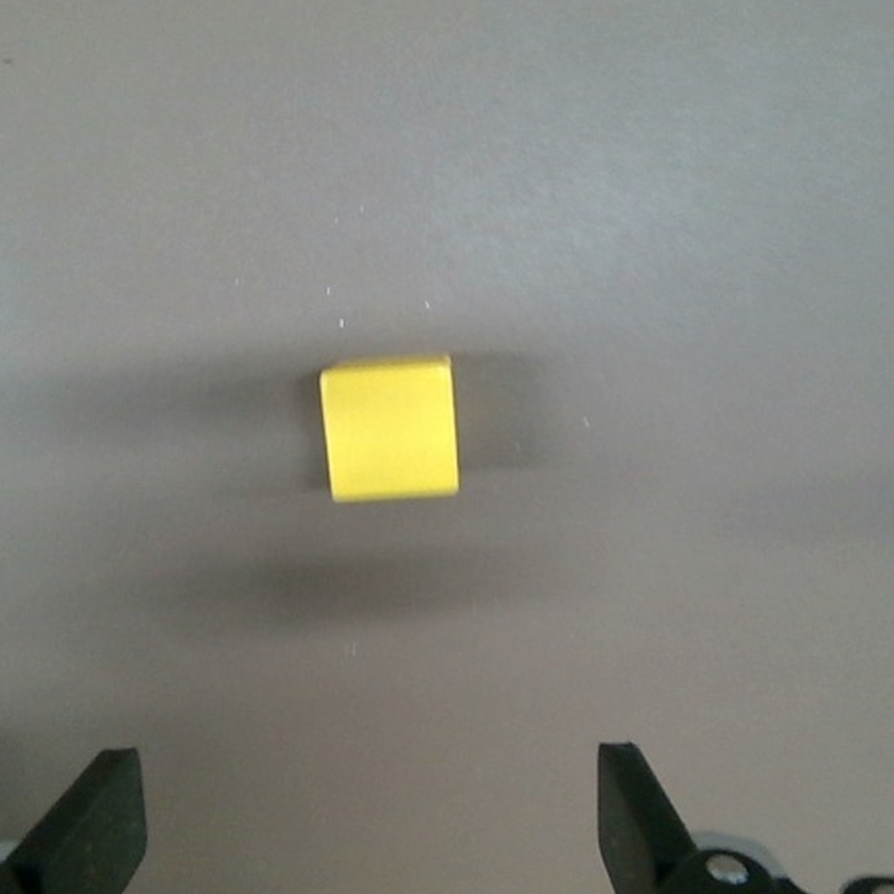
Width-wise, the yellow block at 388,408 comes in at 5.0 cm.
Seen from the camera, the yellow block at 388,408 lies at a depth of 30.1 cm.
